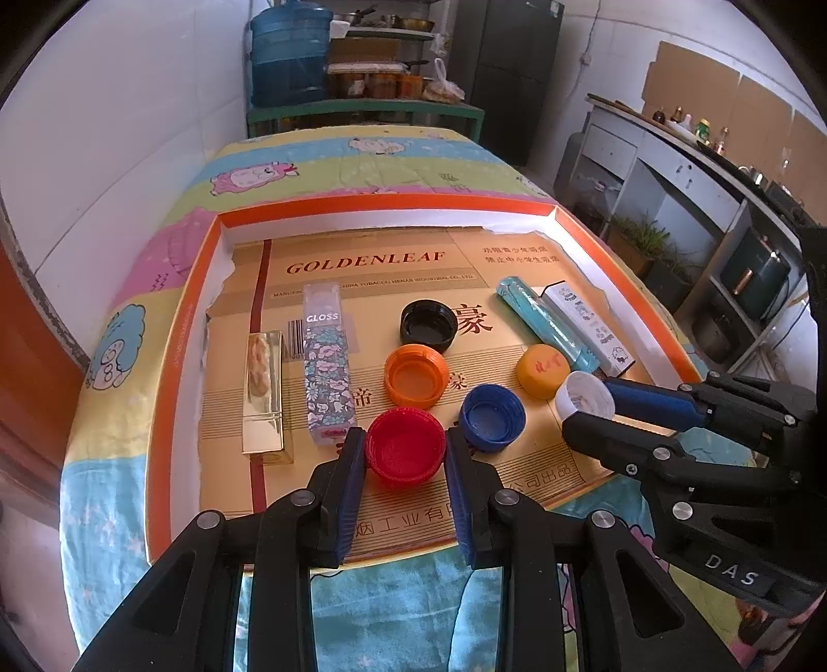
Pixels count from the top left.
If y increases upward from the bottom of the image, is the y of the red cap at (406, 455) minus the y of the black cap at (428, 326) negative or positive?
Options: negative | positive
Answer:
negative
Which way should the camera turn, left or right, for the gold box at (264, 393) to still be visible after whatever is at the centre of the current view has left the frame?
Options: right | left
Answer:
left
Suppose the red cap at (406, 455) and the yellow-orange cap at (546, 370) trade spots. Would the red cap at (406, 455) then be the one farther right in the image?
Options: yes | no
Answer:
yes
